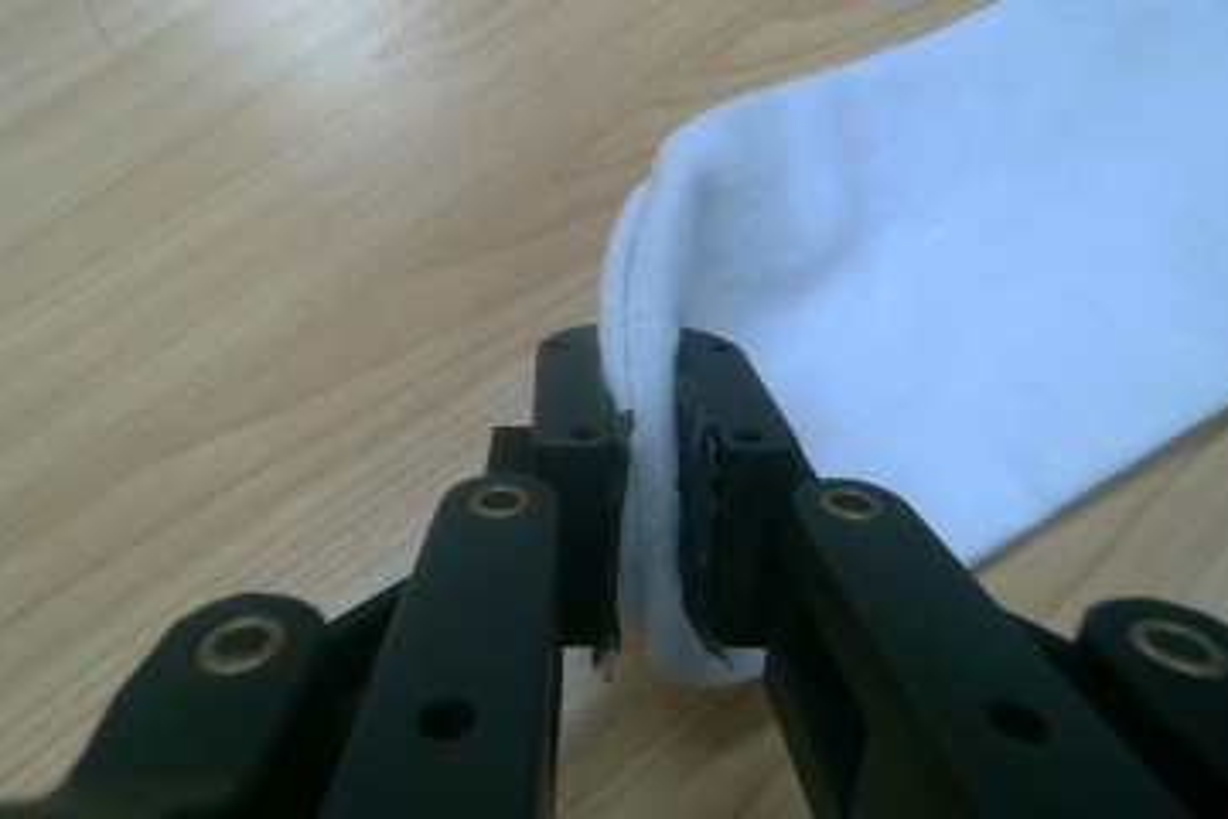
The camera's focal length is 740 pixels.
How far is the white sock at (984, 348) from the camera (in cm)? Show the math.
Actual span ≈ 8.2 cm
Endpoints: (843, 70), (1062, 502)
Apparent span = √((1062 − 843)² + (502 − 70)²) = 484 px
Distance from the camera = focal length × actual span / apparent span = 740 × 8.2 / 484 = 12.5 cm
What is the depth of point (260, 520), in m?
0.13
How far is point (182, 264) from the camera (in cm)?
15.1
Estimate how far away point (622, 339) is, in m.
0.10
